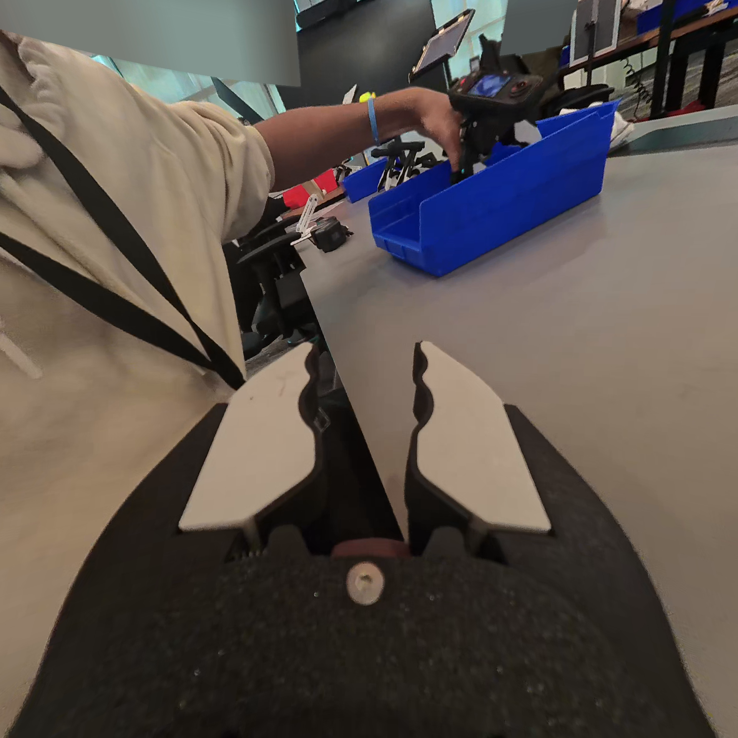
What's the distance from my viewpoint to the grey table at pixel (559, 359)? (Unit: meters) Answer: Around 0.236 m.
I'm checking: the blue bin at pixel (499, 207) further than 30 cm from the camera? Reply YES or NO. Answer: YES.
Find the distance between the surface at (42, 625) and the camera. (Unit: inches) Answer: Around 5.9 in.
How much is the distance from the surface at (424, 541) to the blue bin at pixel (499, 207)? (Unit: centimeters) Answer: Around 40.3 cm.
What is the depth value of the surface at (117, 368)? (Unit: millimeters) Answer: Around 225 mm.
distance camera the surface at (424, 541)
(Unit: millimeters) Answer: Around 171 mm.
